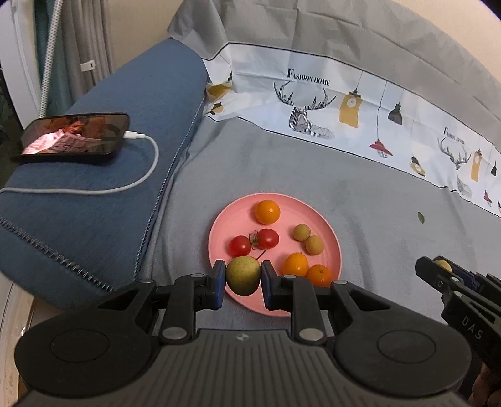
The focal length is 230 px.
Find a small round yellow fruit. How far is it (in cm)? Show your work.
Pixel: (313, 245)
Edge pixels: (314, 235), (314, 255)
Size in pixels = 255 − 235 = 20 px
Physical size ≈ 3.1 cm
Depth = focal length × physical size / size in pixels = 230 × 3.1 / 20 = 35.6 cm
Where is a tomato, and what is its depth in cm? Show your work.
Pixel: (239, 246)
Edge pixels: (228, 247), (250, 244)
Size in pixels = √((250 − 228)² + (247 − 244)²) = 22 px
Physical size ≈ 3.2 cm
Depth = focal length × physical size / size in pixels = 230 × 3.2 / 22 = 33.5 cm
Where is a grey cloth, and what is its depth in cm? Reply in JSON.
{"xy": [371, 204], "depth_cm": 44.2}
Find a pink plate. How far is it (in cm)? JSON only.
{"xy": [235, 219], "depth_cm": 36.1}
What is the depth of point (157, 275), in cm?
28.1
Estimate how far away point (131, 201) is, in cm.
24.4
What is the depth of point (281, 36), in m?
0.493
